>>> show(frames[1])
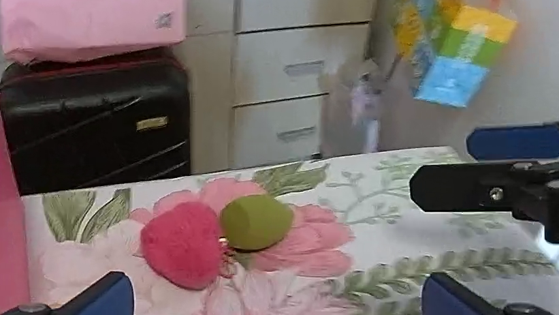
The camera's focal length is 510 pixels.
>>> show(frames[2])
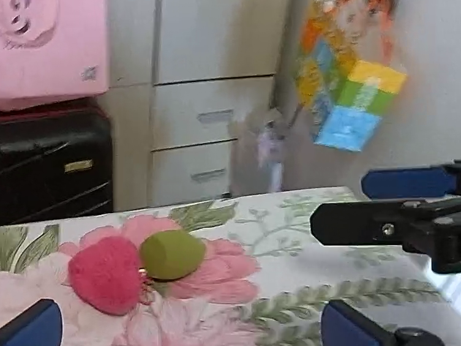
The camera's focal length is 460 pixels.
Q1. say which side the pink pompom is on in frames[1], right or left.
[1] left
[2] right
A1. [1]

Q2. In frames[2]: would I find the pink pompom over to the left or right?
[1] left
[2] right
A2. [1]

